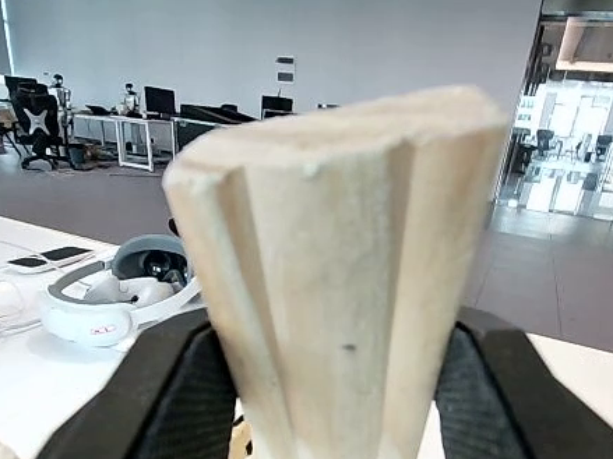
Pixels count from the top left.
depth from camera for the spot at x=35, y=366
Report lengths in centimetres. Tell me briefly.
Estimated at 55.9 cm.

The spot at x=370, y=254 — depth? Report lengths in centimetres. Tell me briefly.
Roughly 6.4 cm.

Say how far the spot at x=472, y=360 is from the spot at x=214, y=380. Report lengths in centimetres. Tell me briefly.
Estimated: 4.6 cm.

